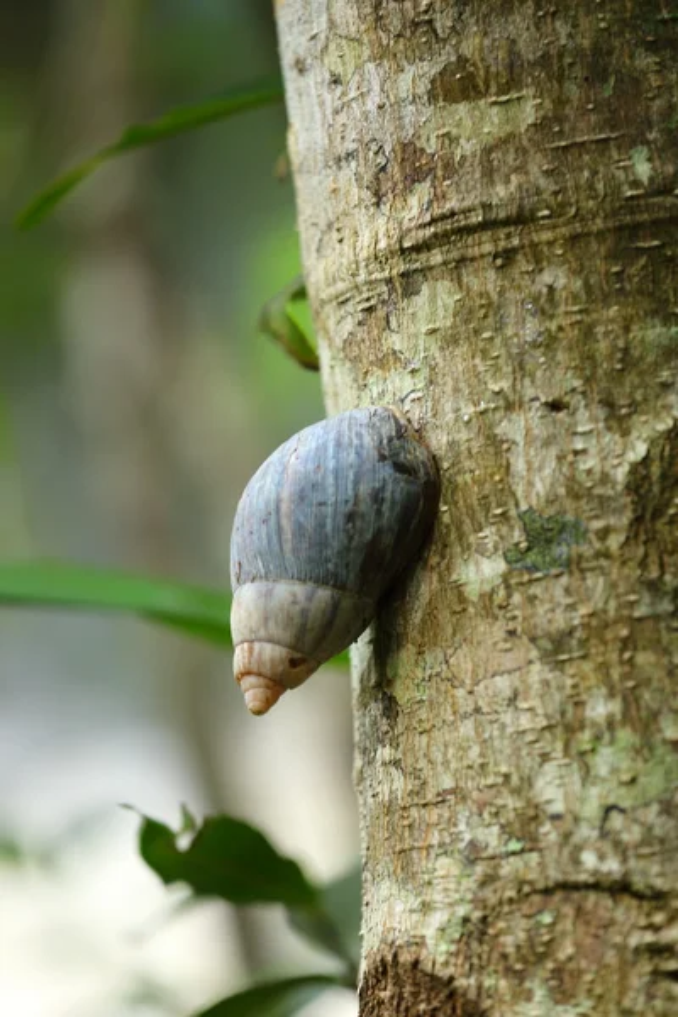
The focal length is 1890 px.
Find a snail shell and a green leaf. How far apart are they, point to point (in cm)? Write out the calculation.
Snail shell: pixel (322, 543), depth ≈ 30.6 cm
Green leaf: pixel (153, 136), depth ≈ 44.2 cm
Difference across the image ≈ 10.1 cm
Depth difference = 44.2 - 30.6 = 13.6 cm
Straight-line distance = sqrt(difference across the image^2 + depth difference^2) = sqrt(10.1^2 + 13.6^2) = 16.9 cm
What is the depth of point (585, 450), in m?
0.298
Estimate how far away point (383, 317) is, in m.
0.323
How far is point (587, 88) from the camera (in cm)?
30.8
